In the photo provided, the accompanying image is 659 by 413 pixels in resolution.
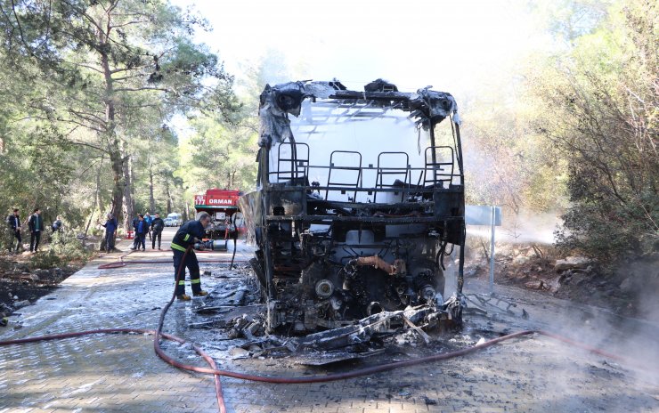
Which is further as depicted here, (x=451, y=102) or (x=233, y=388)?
(x=451, y=102)

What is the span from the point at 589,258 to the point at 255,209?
7.46m

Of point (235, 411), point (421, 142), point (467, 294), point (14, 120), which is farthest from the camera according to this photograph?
point (14, 120)

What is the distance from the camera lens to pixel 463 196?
6.54 m

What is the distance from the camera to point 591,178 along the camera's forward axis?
9211 mm

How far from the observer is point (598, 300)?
9.23 metres

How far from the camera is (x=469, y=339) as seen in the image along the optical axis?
6.11 metres

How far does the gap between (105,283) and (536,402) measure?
1025cm

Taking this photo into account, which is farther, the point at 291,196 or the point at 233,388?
the point at 291,196

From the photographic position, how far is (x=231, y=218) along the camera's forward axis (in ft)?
64.9

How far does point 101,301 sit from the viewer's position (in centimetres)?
935

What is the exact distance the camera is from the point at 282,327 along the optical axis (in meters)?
6.16

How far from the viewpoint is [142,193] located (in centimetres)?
6081

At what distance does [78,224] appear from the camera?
76.0ft

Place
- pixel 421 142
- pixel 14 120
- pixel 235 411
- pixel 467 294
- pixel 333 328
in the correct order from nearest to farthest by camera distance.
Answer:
pixel 235 411
pixel 333 328
pixel 421 142
pixel 467 294
pixel 14 120

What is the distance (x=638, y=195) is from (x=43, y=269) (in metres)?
14.2

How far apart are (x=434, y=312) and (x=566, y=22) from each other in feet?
71.1

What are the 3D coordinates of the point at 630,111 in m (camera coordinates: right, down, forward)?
(5.28, -1.66, 8.42)

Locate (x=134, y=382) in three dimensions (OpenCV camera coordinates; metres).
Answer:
(-1.96, 1.76, 4.80)

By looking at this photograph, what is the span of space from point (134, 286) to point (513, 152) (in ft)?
35.2

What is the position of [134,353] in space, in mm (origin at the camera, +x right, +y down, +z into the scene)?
(-2346, 1777, 5785)

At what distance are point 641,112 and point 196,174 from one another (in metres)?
35.5
